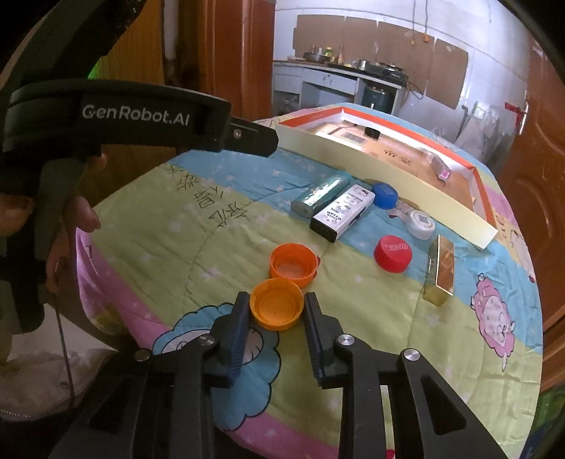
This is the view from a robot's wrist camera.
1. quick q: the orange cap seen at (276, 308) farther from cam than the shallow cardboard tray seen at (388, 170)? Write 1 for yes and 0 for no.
0
